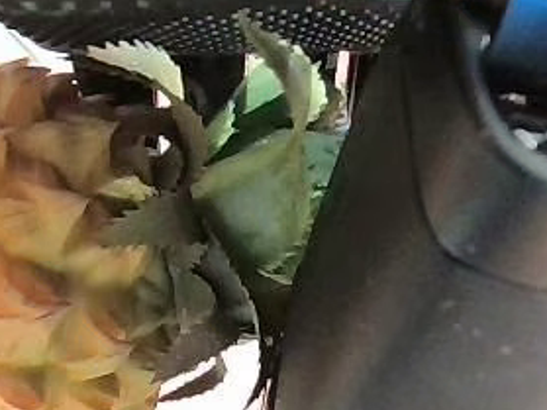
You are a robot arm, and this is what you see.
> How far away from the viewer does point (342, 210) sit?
Close to 0.068 meters.
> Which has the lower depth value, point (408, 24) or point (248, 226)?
Looks like point (408, 24).
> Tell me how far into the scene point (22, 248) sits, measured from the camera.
About 0.081 meters.
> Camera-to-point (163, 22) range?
Point (163, 22) sits about 0.068 meters away.
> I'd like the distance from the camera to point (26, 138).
Close to 0.085 meters.
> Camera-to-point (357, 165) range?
That's 0.066 meters.
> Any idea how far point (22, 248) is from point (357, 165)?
Just about 0.048 meters.
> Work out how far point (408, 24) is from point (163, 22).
Somewhere around 0.027 meters.
